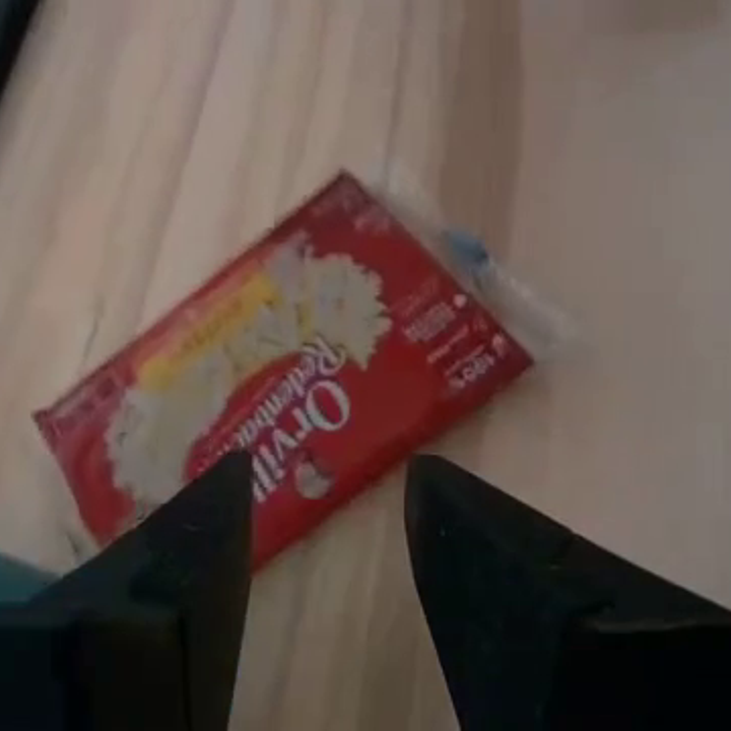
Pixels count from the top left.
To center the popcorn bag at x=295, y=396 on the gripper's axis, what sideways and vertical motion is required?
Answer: left: 0.5 centimetres and down: 3.0 centimetres
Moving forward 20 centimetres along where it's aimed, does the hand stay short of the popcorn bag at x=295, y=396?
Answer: no
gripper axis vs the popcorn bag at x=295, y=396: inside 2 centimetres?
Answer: no
